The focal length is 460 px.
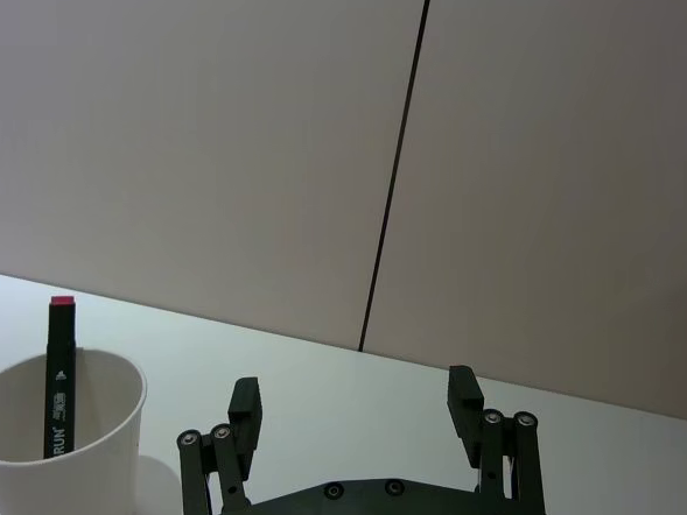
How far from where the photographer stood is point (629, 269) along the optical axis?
410mm

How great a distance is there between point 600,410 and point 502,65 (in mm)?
358

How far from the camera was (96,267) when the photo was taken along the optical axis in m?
0.521

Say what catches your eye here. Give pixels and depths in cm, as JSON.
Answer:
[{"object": "cup", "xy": [90, 454], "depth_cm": 22.6}, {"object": "red-capped black marker", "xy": [58, 373], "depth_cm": 26.6}]

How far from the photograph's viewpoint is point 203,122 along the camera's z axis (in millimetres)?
425

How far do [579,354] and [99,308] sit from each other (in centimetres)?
51.2

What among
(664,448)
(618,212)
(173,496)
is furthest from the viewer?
(664,448)

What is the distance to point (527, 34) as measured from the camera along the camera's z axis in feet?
1.135

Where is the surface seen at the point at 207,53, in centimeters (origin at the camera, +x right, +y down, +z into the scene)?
(-11.9, -17.9, 39.7)

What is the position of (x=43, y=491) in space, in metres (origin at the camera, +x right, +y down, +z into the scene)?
(-0.146, 0.114, 0.223)

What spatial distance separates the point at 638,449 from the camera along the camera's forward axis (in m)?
0.435

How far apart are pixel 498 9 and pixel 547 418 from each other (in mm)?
375

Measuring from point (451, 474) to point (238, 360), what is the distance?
0.228m

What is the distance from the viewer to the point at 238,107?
41.3 cm

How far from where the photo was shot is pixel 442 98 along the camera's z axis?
14.87 inches

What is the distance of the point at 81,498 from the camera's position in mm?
238

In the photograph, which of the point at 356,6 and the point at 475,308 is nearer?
the point at 356,6

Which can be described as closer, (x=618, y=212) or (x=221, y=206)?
(x=618, y=212)
